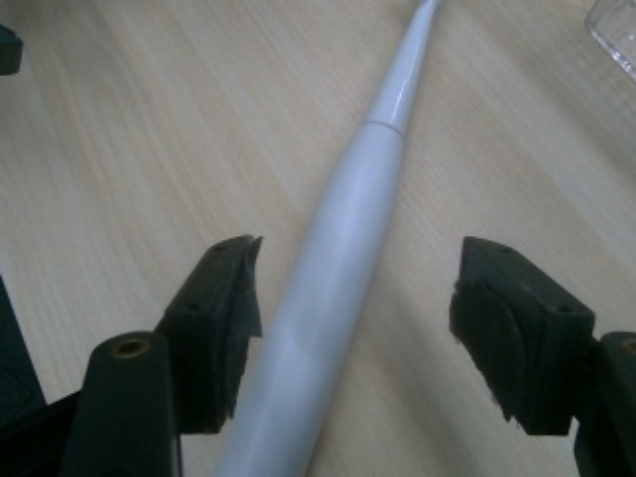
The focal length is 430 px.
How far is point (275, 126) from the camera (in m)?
0.17
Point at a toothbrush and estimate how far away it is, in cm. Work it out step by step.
Pixel: (285, 402)
Edge pixels: (309, 231), (378, 256)
Size in the image = sqrt((378 - 309)**2 + (256 - 231)**2) = 73 px
Actual size ~ 2.3 cm
Depth = focal length * actual size / size in the image = 430 * 2.3 / 73 = 13.5 cm
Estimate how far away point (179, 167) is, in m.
0.17
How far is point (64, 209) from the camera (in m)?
0.17
